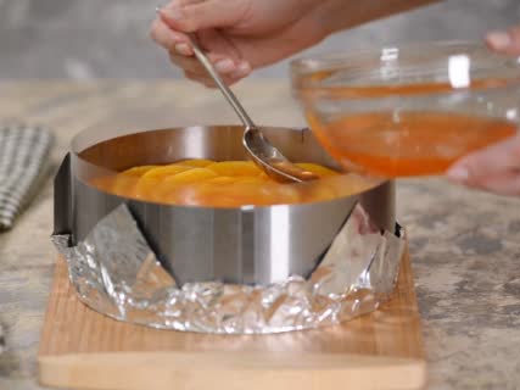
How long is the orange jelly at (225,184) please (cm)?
My estimate is 16.9 centimeters.
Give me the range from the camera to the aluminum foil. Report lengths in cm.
Its depth is about 91.0 centimeters.
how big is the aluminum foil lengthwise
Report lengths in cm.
It's 19.1 centimeters long.
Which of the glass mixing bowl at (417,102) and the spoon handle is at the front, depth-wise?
The glass mixing bowl is closer.
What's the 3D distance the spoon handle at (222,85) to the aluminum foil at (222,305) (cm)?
I'd say 18.4 centimeters.
